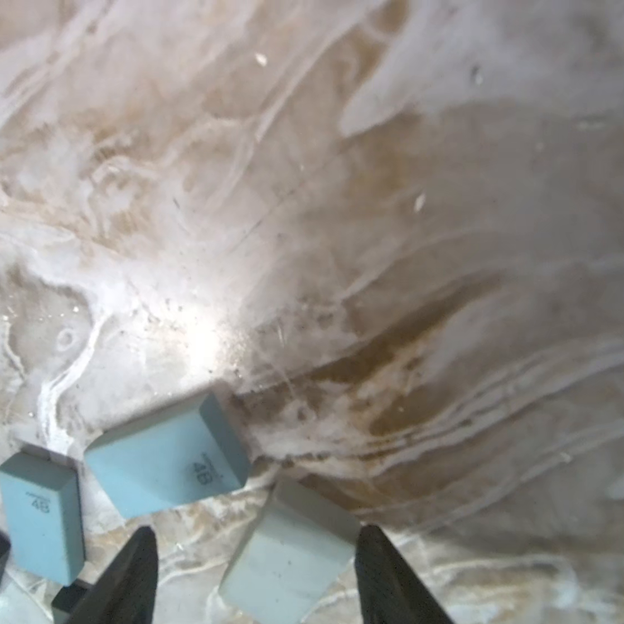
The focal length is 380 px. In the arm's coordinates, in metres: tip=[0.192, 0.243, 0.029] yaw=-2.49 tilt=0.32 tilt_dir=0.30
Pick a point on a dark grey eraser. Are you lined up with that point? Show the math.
Dark grey eraser: pixel (63, 598)
Going straight down, the gripper lands at: (268, 523)
Gap right in the image ≈ -0.084 m
Gap up in the image ≈ -0.064 m
Image right, in the arm's axes = (cos(yaw), sin(yaw)) = (cos(-2.49), sin(-2.49)) = (-0.795, -0.606)
Image up, in the arm's axes = (-sin(yaw), cos(yaw)) = (0.606, -0.795)
Move = gap right * image right + gap up * image up = -0.084 * (-0.795, -0.606) + (-0.064) * (0.606, -0.795) = (0.028, 0.102) m
Goal = tip + move = (0.192, 0.243) + (0.028, 0.102) = (0.220, 0.345) m
Length of the move = sqrt(0.028^2 + 0.102^2) = 0.106 m
Lined up (within 0.02 m)? 0.106 >= 0.02, so no
